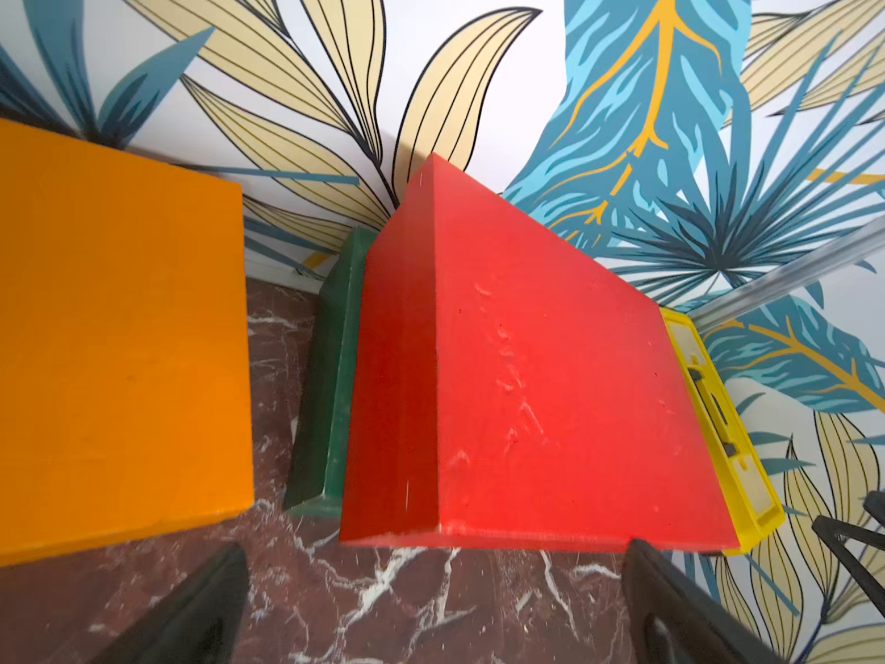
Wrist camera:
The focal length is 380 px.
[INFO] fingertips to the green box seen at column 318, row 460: 228 mm
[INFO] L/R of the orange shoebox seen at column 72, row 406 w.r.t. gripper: left
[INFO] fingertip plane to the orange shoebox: 113 mm
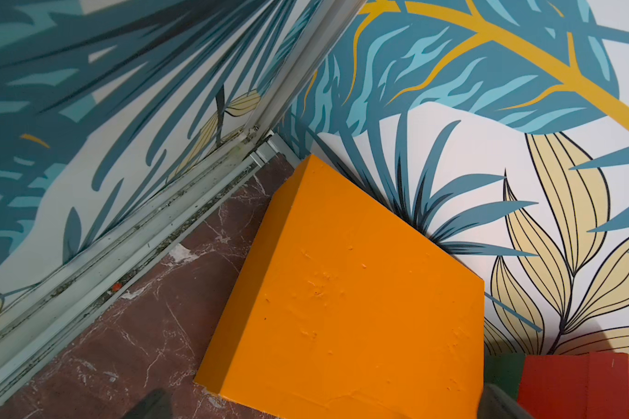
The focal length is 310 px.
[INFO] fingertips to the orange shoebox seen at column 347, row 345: 236 mm
